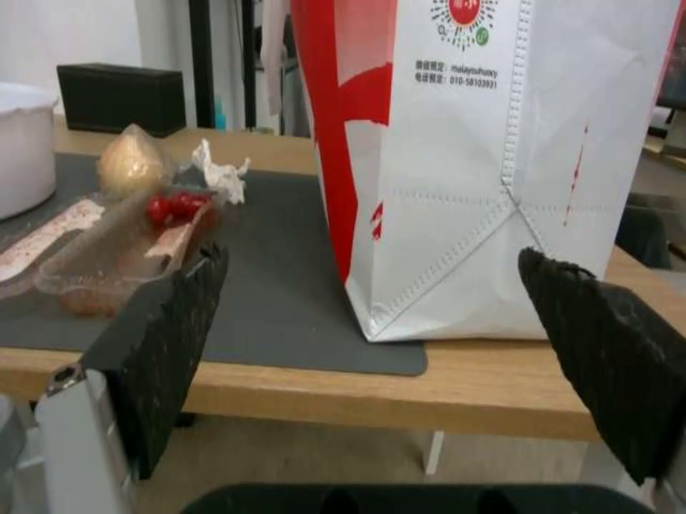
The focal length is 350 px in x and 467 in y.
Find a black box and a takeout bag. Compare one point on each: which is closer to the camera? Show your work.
Black box: at (106, 97), depth ~ 70.5 cm
Takeout bag: at (479, 126), depth ~ 24.2 cm
Comparison: 24.2 < 70.5
Closer: takeout bag
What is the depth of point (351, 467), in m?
1.104
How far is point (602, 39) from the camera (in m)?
0.233
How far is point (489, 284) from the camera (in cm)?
27.3
